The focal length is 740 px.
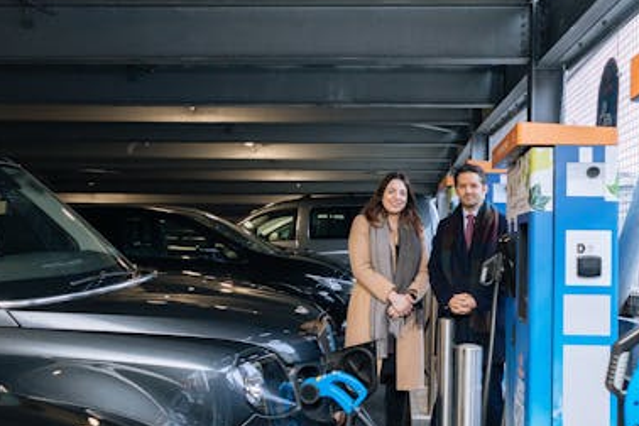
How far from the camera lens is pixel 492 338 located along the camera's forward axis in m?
3.67

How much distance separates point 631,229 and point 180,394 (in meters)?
2.60

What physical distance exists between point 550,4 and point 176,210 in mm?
4185

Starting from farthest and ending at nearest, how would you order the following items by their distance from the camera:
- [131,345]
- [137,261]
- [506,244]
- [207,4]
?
1. [137,261]
2. [207,4]
3. [506,244]
4. [131,345]

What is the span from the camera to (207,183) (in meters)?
17.7

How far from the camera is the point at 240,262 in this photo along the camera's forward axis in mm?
7551

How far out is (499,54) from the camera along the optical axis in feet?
19.1

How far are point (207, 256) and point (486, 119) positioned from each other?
3.46 metres

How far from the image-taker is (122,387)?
280 centimetres

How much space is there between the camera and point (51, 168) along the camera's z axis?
1578 centimetres

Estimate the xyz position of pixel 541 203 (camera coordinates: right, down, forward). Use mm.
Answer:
(954, -42, 3112)

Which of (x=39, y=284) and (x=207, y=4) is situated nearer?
(x=39, y=284)

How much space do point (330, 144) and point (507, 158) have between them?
8.44m

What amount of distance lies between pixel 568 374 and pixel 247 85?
5.75m

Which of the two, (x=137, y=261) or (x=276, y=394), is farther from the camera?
(x=137, y=261)

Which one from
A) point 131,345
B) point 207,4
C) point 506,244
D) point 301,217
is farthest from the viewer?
point 301,217

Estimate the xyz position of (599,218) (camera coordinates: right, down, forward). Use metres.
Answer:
(1.19, 0.02, 3.06)

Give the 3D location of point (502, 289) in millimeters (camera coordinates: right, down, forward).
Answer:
(964, 403, 3804)

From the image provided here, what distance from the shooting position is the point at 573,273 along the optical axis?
3072 millimetres

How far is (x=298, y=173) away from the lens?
631 inches

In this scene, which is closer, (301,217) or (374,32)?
(374,32)

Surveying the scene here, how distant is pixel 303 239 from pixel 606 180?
287 inches

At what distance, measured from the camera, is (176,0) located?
5967mm
